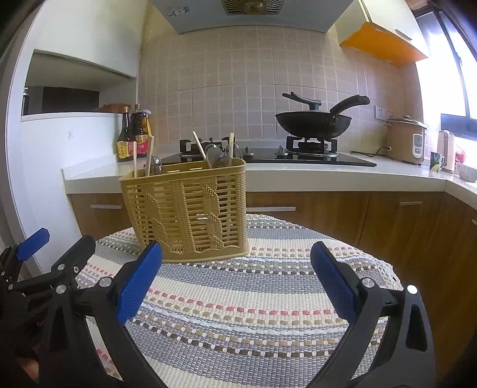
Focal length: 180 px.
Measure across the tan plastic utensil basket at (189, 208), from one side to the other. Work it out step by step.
True size ≈ 16.4 cm
Edge pixels: (181, 163), (190, 262)
Size in the image = sqrt((190 - 181)^2 + (262 - 163)^2) = 99 px
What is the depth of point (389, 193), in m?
0.397
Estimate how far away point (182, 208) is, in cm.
24.3
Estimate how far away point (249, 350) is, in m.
0.135
